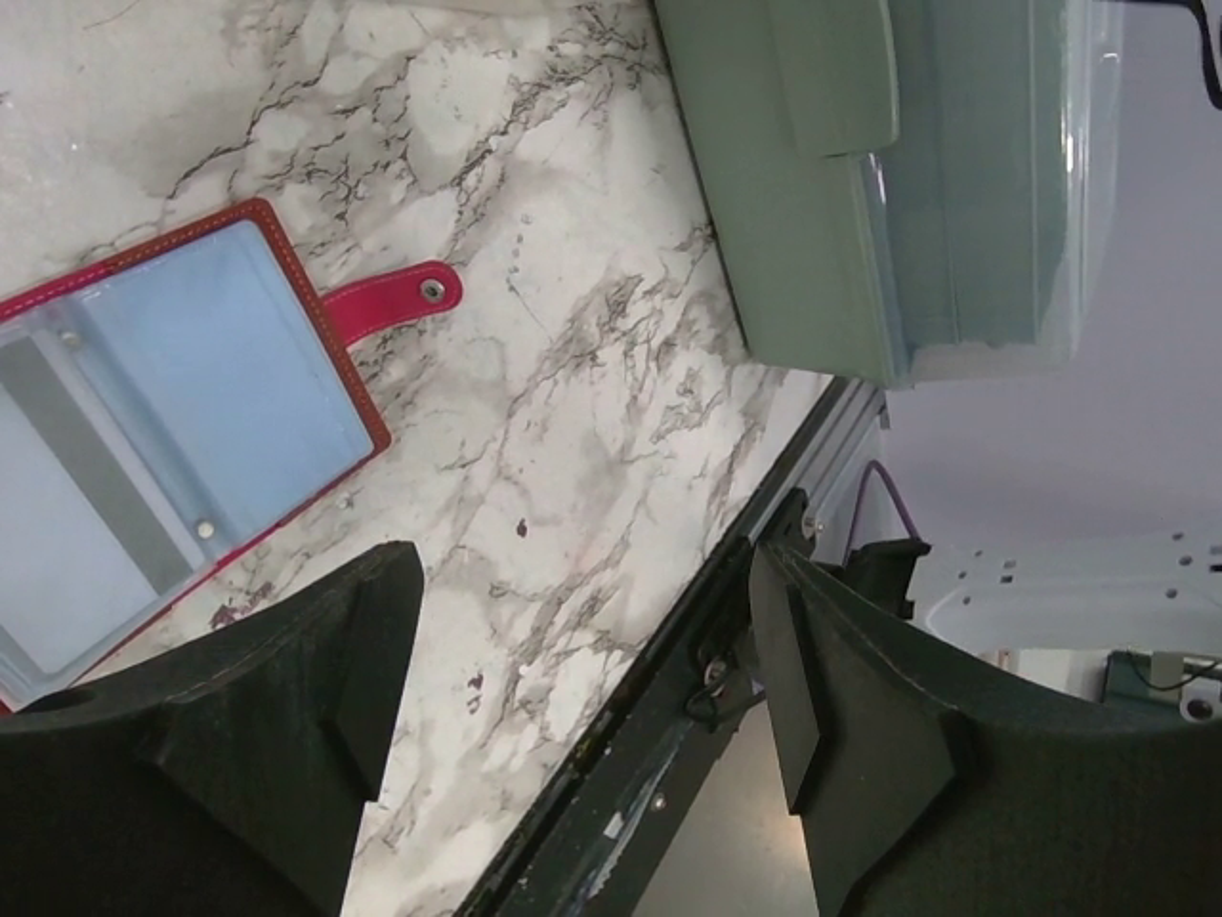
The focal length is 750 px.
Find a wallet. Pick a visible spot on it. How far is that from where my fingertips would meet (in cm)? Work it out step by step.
Where the fingertips would meet: pixel (583, 562), depth ≈ 14.9 cm
Wallet: pixel (184, 400), depth ≈ 24.1 cm
Ahead = object depth − fingertip depth = 24.1 − 14.9 = 9.2 cm
Right of the fingertips ≈ -13.4 cm
Down from the fingertips ≈ -4.1 cm
Straight-line distance = √(ahead² + right² + down²) = √(9.2² + (-13.4)² + (-4.1)²) = 16.8 cm
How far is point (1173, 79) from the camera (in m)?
0.517
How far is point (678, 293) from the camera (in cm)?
48.3
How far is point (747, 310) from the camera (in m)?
0.534
